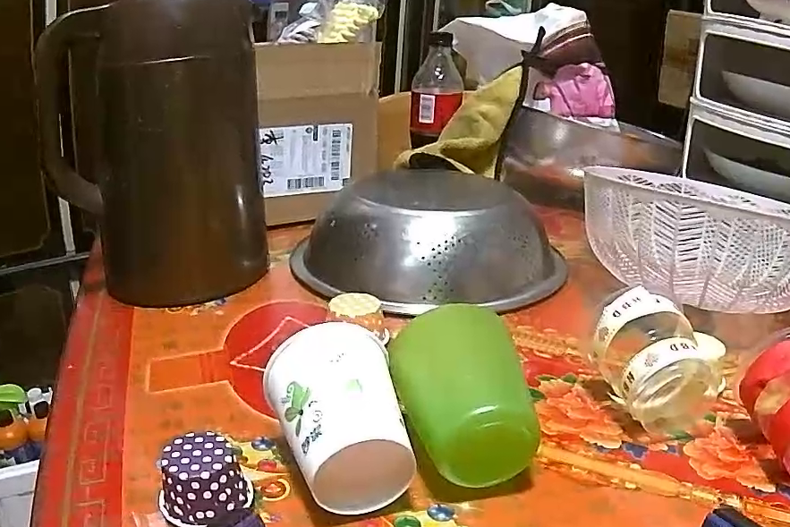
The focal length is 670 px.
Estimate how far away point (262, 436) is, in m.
0.380
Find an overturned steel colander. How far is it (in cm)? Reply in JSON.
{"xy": [429, 242], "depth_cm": 53.8}
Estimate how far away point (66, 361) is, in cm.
43.0
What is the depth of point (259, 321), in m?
0.506
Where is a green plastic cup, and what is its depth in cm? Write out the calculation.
Location: (465, 395)
Opposite edges: (437, 308), (493, 488)
Size in pixels = sqrt((493 - 437)^2 + (488 - 308)^2) = 189 px
Physical size ≈ 10.3 cm
Depth = focal length * physical size / size in pixels = 670 * 10.3 / 189 = 36.5 cm
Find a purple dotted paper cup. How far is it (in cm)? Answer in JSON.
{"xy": [203, 480], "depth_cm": 29.7}
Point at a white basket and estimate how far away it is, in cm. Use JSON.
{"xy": [711, 238], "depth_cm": 46.8}
